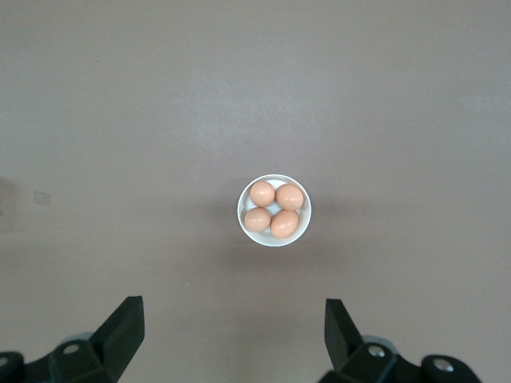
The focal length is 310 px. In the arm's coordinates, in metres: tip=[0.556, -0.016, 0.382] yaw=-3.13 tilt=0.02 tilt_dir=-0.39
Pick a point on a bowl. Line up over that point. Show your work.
Bowl: at (265, 238)
Going straight down, the gripper lands at: (253, 205)
Gap right in the picture ≈ 0.020 m
Gap up in the picture ≈ -0.055 m
Picture right, in the arm's axes = (cos(yaw), sin(yaw)) = (cos(-3.13), sin(-3.13)) = (-1.000, -0.012)
Picture up, in the arm's axes = (-sin(yaw), cos(yaw)) = (0.012, -1.000)
Move = gap right × picture right + gap up × picture up = 0.020 × (-1.000, -0.012) + (-0.055) × (0.012, -1.000) = (-0.021, 0.055) m
Goal = tip + move = (0.556, -0.016) + (-0.021, 0.055) = (0.535, 0.039) m
Length of the move = √((-0.021)² + 0.055²) = 0.059 m
Lined up already (within 0.02 m)? 0.059 ≥ 0.02, so no
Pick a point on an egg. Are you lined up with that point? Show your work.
Egg: at (284, 223)
Going straight down, the gripper lands at: (253, 205)
Gap right in the picture ≈ 0.052 m
Gap up in the picture ≈ -0.027 m
Picture right, in the arm's axes = (cos(yaw), sin(yaw)) = (cos(-3.13), sin(-3.13)) = (-1.000, -0.012)
Picture up, in the arm's axes = (-sin(yaw), cos(yaw)) = (0.012, -1.000)
Move = gap right × picture right + gap up × picture up = 0.052 × (-1.000, -0.012) + (-0.027) × (0.012, -1.000) = (-0.052, 0.026) m
Goal = tip + move = (0.556, -0.016) + (-0.052, 0.026) = (0.504, 0.010) m
Length of the move = √((-0.052)² + 0.026²) = 0.058 m
Lined up (within 0.02 m)? 0.058 ≥ 0.02, so no
